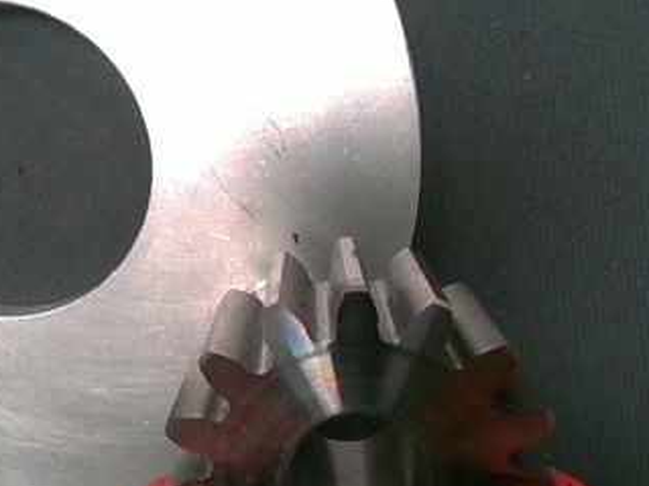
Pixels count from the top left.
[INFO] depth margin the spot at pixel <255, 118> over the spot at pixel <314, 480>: 45 mm.
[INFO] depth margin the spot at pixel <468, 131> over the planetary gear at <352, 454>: 52 mm.
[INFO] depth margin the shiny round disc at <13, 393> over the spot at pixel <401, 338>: 54 mm.
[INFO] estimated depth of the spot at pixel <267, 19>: 124 mm.
